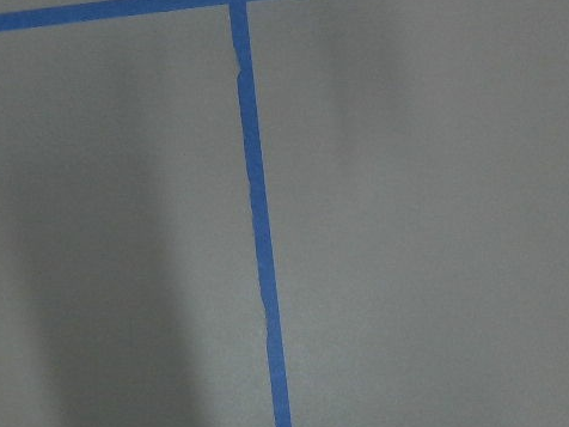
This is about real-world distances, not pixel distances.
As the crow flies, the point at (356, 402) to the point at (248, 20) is 24.2cm.
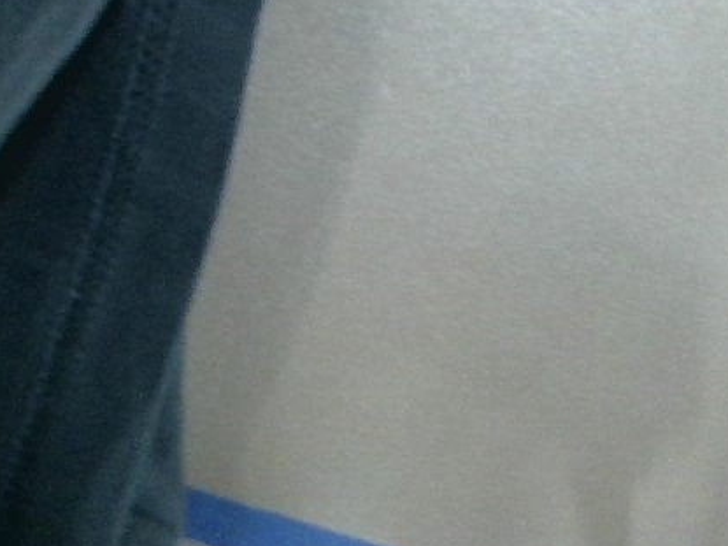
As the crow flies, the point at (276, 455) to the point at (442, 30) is 9.0cm.
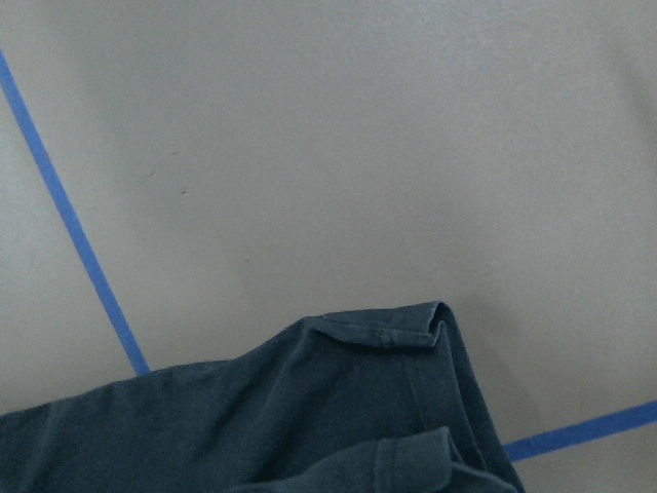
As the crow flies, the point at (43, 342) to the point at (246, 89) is 19.7cm.
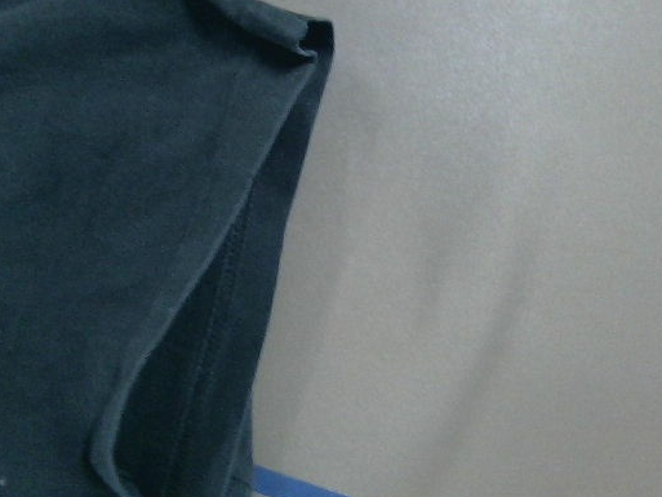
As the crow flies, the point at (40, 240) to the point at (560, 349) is 20.7cm.
